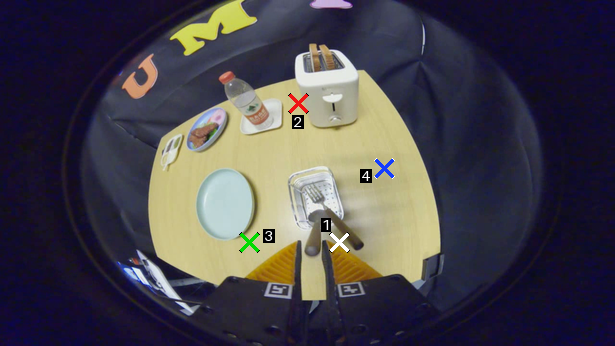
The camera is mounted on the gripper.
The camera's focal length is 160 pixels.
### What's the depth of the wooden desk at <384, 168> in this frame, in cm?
32.3

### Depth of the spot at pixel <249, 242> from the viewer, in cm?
31.9

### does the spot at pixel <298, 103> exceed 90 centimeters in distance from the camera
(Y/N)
N.

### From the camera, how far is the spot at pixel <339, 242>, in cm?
29.0

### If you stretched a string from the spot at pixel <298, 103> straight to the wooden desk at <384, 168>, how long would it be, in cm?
32.8

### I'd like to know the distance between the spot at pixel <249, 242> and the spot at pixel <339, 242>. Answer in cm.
21.3

